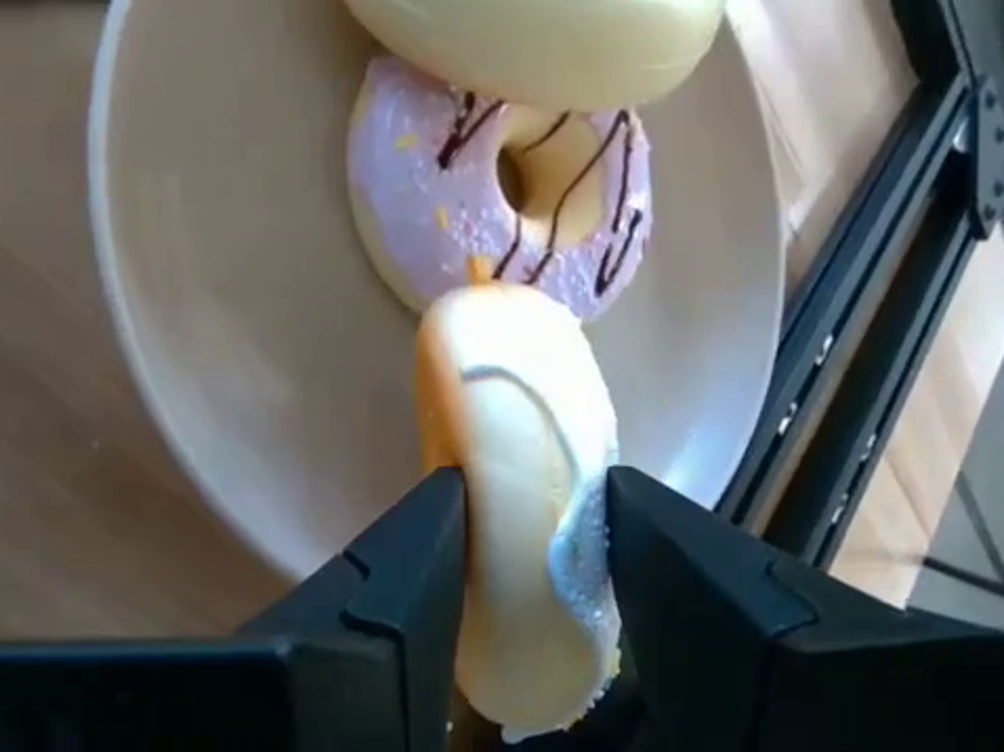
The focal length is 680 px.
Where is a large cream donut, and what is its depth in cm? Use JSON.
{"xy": [530, 28], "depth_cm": 12.2}
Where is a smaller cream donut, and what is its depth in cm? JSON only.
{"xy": [511, 450], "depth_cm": 10.2}
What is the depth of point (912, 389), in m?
0.32
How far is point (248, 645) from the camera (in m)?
0.04
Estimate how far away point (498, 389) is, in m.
0.10
